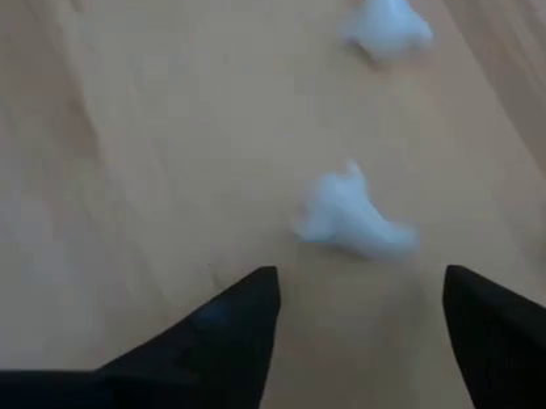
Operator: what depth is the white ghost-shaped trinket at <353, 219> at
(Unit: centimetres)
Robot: 11.5cm
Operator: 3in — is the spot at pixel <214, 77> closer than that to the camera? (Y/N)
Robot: N
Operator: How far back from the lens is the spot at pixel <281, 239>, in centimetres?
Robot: 11.6cm
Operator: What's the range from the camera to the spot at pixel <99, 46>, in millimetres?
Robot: 127mm
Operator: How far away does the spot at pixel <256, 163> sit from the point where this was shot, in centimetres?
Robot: 12.0cm
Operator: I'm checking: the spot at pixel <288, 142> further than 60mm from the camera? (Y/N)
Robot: Y
